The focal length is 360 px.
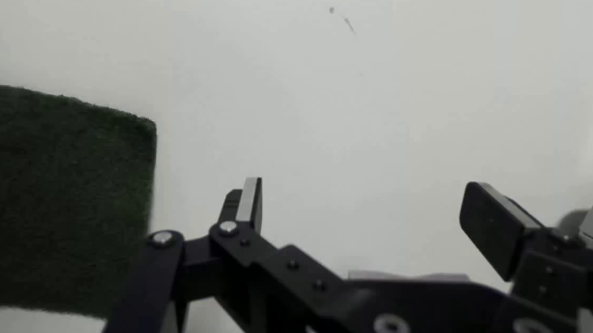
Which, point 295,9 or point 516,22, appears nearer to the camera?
point 295,9

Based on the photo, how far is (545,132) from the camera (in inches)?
10.52

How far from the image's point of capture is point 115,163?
8.05 inches

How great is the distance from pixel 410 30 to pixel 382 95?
4.2 centimetres

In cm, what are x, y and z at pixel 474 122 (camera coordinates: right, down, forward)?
(12.0, -3.1, 25.4)

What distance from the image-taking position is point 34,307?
0.23 metres

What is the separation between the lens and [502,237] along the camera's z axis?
0.14 meters

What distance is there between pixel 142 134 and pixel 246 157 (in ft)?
0.21

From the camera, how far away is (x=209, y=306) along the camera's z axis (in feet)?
0.85

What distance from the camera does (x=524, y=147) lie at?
268mm

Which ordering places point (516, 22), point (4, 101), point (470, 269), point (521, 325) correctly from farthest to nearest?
point (470, 269) → point (516, 22) → point (4, 101) → point (521, 325)

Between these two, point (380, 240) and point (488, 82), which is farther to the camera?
point (380, 240)

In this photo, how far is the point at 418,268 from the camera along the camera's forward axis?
0.941 feet

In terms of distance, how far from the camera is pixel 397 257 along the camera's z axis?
0.917ft

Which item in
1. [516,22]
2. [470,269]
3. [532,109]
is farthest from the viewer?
[470,269]

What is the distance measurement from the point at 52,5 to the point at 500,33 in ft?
0.86

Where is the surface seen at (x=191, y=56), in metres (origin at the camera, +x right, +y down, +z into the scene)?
(-0.060, -0.063, 0.204)

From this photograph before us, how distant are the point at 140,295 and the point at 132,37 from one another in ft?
0.52

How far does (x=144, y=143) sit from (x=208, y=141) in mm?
37

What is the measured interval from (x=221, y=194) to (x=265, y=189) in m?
0.03

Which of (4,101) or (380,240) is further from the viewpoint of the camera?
(380,240)

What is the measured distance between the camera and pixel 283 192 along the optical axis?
0.24 m

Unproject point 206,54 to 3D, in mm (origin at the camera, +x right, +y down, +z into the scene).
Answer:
(-52, -65, 205)
